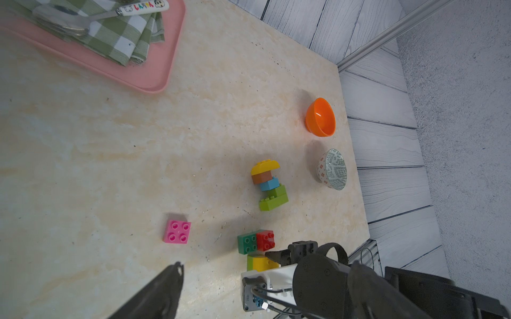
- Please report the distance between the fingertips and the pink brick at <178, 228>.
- 8.8in
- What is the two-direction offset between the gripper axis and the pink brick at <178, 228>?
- 5.1in left, then 4.4in down
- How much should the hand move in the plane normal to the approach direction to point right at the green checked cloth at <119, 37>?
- 8.3in left, then 5.2in up
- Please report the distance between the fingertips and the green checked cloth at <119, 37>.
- 14.1in
